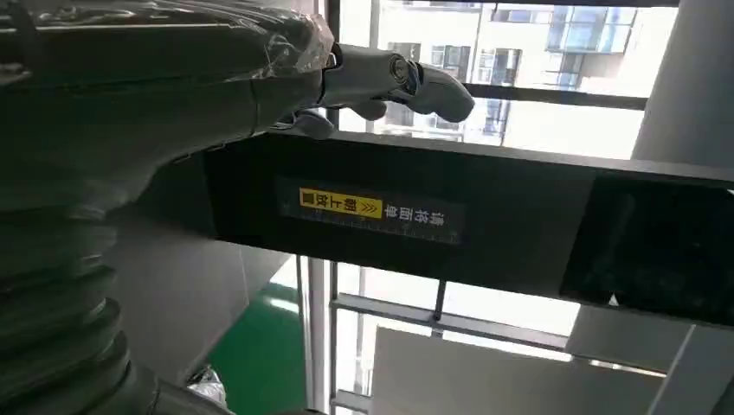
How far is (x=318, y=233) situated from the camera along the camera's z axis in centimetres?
41.2

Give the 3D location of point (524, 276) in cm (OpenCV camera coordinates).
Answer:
(15.5, 6.9, 38.1)

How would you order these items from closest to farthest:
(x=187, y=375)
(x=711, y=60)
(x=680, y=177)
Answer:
(x=680, y=177), (x=187, y=375), (x=711, y=60)

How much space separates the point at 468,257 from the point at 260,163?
24.2 cm

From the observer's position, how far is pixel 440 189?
36.4 cm

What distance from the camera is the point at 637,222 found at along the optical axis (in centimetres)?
33.4

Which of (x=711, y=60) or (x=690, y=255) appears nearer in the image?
(x=690, y=255)

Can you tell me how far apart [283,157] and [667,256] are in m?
0.382

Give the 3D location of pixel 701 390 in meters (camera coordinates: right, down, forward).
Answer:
(2.164, 1.197, 2.423)

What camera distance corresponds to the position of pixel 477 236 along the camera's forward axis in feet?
1.231

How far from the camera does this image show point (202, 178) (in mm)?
424

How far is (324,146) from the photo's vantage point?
37.4 centimetres

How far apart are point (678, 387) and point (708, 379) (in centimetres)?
17.5

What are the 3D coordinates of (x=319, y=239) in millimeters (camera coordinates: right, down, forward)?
(-60, 33, 416)

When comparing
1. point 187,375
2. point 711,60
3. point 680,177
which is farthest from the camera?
point 711,60

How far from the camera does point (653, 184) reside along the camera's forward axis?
12.52 inches

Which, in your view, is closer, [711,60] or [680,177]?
[680,177]

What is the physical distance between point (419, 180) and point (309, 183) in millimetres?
116

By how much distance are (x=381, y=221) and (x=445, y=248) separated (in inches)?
2.85

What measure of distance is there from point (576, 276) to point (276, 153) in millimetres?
331

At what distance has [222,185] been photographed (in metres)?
0.422

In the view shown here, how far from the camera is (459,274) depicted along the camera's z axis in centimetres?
39.7

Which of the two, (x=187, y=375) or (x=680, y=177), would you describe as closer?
(x=680, y=177)
